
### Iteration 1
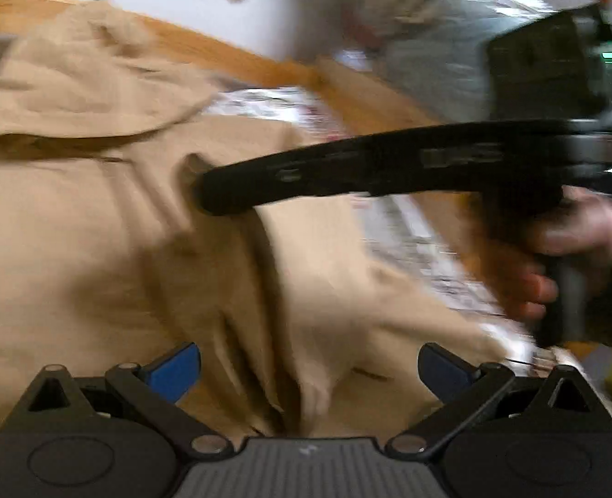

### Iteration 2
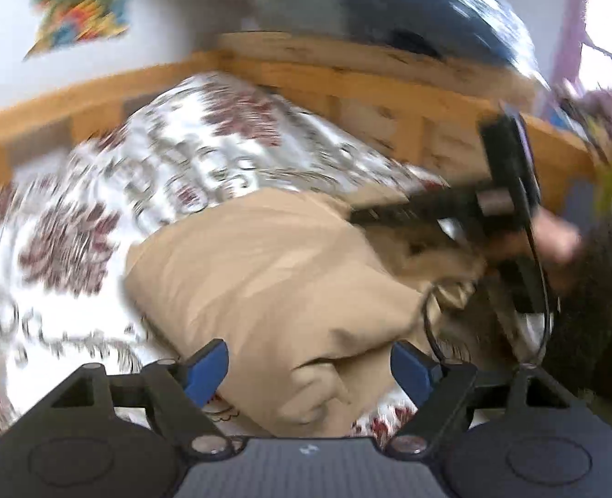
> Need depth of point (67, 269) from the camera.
35.5 centimetres.
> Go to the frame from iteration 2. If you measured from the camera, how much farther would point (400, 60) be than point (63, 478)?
46.4 centimetres.
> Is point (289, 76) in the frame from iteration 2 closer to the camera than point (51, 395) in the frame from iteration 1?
No.
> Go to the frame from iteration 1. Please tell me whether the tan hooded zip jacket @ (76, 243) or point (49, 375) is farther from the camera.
The tan hooded zip jacket @ (76, 243).
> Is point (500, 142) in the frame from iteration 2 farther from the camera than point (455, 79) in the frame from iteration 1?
No.
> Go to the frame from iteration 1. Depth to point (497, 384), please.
7.6 centimetres.
